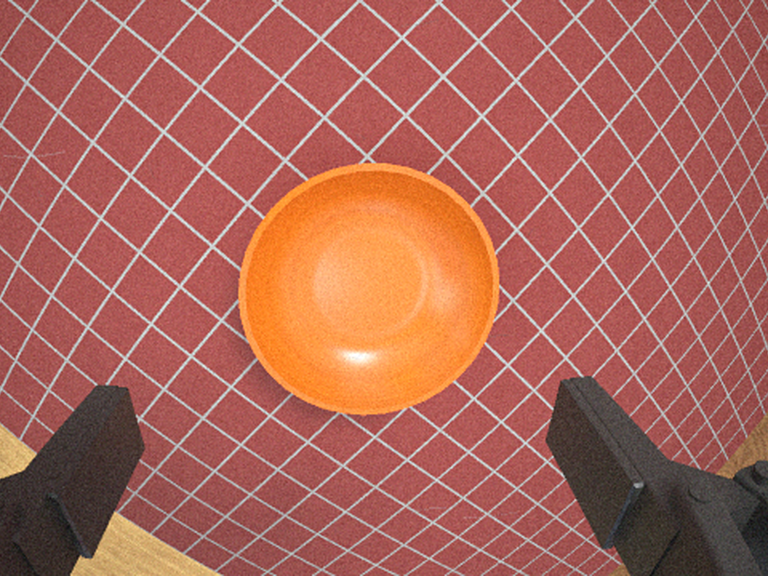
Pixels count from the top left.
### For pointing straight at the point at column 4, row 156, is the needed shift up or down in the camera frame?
The answer is up.

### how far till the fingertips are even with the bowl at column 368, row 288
13.5 centimetres in the pointing direction.

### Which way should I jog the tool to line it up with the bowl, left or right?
Right, judging by the image.

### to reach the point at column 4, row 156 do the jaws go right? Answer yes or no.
no

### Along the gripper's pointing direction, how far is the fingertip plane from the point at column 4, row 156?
The point at column 4, row 156 is 13.4 centimetres ahead.

